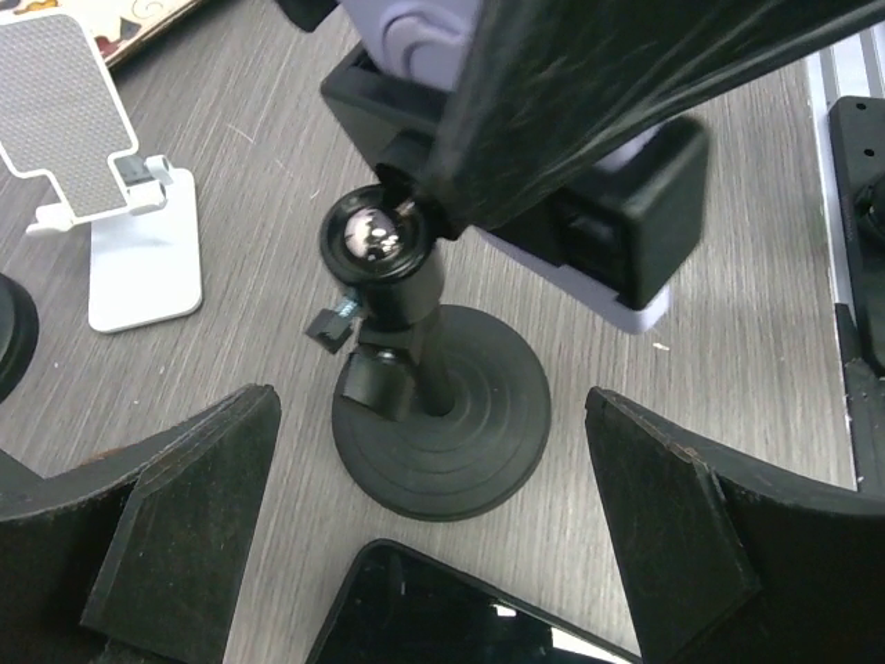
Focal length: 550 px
Locate the phone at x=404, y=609 relative to the gripper fingertips. Express the answer as x, y, z in millimetres on the camera axes x right, y up, z backward.
Answer: (-14, -103, -90)
